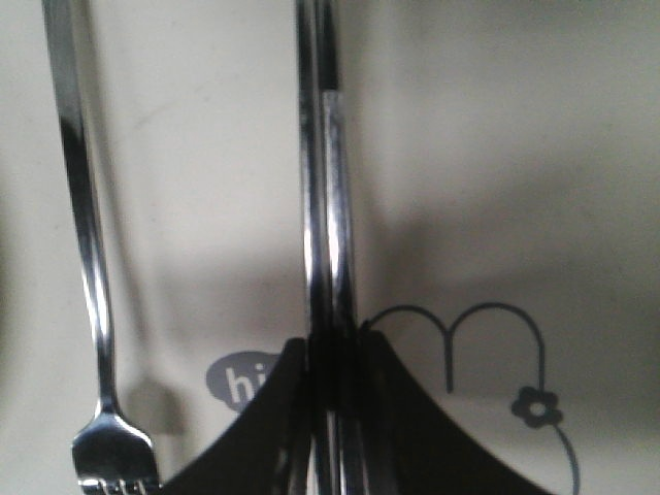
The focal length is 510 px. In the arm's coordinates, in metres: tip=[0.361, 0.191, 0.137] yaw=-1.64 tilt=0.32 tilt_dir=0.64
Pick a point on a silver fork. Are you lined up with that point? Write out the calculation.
Silver fork: pixel (113, 453)
Where the gripper would land: (339, 374)
Gap right in the picture ≈ -0.060 m
Gap up in the picture ≈ -0.025 m
Picture right, in the arm's axes = (cos(yaw), sin(yaw)) = (cos(-1.64), sin(-1.64)) = (-0.069, -0.998)
Picture up, in the arm's axes = (-sin(yaw), cos(yaw)) = (0.998, -0.069)
Move = gap right × picture right + gap up × picture up = -0.060 × (-0.069, -0.998) + (-0.025) × (0.998, -0.069) = (-0.021, 0.062) m
Goal = tip + move = (0.361, 0.191) + (-0.021, 0.062) = (0.340, 0.253) m
Distance to move = √((-0.021)² + 0.062²) = 0.065 m
Lined up (within 0.02 m)? 0.065 ≥ 0.02, so no
